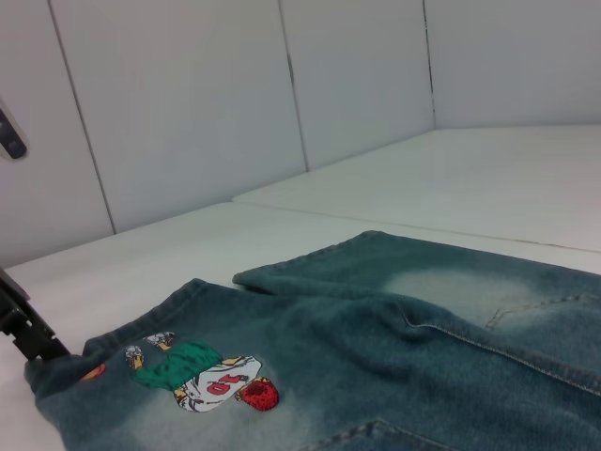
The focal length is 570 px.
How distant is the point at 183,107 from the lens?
95.1 centimetres

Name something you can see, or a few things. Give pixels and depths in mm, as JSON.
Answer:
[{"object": "back wall", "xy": [187, 104], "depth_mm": 953}]

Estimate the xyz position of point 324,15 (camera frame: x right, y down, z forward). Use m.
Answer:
(0.035, -0.398, 1.078)

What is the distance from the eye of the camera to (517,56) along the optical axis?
3.651 feet

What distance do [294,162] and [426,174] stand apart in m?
0.28

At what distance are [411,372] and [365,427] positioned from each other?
4.5cm

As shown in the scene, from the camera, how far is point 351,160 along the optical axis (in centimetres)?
115.1

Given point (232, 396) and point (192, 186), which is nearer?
point (232, 396)

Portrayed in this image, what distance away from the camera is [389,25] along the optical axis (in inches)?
46.17

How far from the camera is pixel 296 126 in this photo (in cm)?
108.4

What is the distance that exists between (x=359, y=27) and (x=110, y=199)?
0.59 m

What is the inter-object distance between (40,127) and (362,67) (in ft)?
2.02

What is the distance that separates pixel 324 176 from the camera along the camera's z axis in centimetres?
106.0

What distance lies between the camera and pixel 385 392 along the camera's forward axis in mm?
347

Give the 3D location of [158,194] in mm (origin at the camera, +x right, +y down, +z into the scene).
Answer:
(-246, -53, 950)

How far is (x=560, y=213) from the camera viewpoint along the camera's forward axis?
2.079 feet

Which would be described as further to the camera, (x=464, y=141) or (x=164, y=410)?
(x=464, y=141)

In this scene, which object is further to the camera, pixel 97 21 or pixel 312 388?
pixel 97 21
